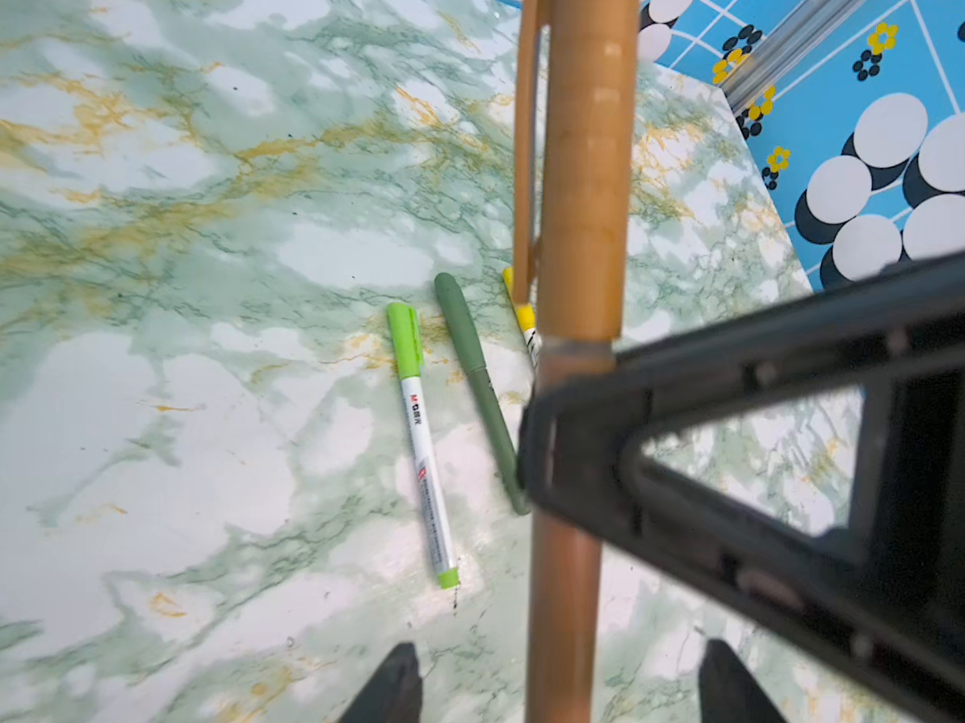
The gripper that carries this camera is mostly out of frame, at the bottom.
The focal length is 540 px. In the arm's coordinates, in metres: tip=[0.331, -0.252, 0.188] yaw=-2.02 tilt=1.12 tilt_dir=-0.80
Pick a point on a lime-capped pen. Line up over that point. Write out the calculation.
Lime-capped pen: pixel (404, 316)
Going straight down, the gripper lands at: (554, 669)
Offset right in the image ≈ 0.012 m (measured in the arm's xy plane; from this camera angle, the point appears left of the landing spot)
Offset up in the image ≈ 0.164 m
Image right, in the arm's axes = (cos(yaw), sin(yaw)) = (cos(-2.02), sin(-2.02)) = (-0.434, -0.901)
Image up, in the arm's axes = (-sin(yaw), cos(yaw)) = (0.901, -0.434)
Move = offset right * image right + offset up * image up = 0.012 * (-0.434, -0.901) + 0.164 * (0.901, -0.434) = (0.143, -0.082) m
Target = tip + move = (0.331, -0.252) + (0.143, -0.082) = (0.474, -0.334) m
Distance to move = sqrt(0.143^2 + (-0.082)^2) = 0.165 m
Lined up already (within 0.02 m)? 0.165 >= 0.02, so no
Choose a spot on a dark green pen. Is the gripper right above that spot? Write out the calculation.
Dark green pen: pixel (452, 302)
Going straight down, the gripper lands at: (554, 669)
Offset right in the image ≈ 0.038 m (measured in the arm's xy plane; from this camera angle, the point appears left of the landing spot)
Offset up in the image ≈ 0.183 m
Image right, in the arm's axes = (cos(yaw), sin(yaw)) = (cos(-2.02), sin(-2.02)) = (-0.434, -0.901)
Image up, in the arm's axes = (-sin(yaw), cos(yaw)) = (0.901, -0.434)
Move = offset right * image right + offset up * image up = 0.038 * (-0.434, -0.901) + 0.183 * (0.901, -0.434) = (0.148, -0.114) m
Target = tip + move = (0.331, -0.252) + (0.148, -0.114) = (0.479, -0.366) m
Distance to move = sqrt(0.148^2 + (-0.114)^2) = 0.187 m
Lined up (within 0.02 m)? 0.187 >= 0.02, so no
